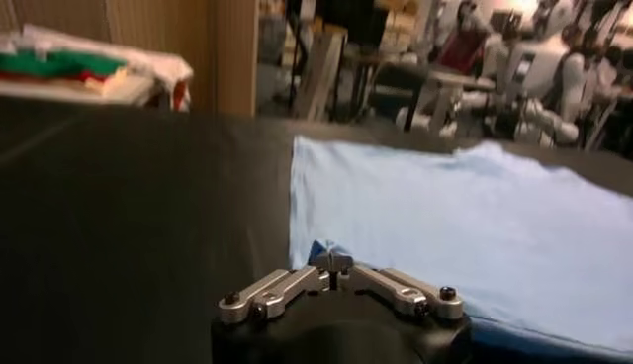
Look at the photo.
What's nearer the camera in this picture, the T-shirt located at <475, 209> or point <286, 45>? Answer: T-shirt located at <475, 209>
depth of point <569, 81>
Measure in inches. No need to be exact. Just the number. Answer: 66
Determine whether point <284, 136> is located at a distance greater than 10 inches from the camera. True or false? Answer: true
Estimate the distance that separates point <286, 45> and the T-shirt located at <475, 209>. Measure in inches. No need to be exact. Just the number. Answer: 221
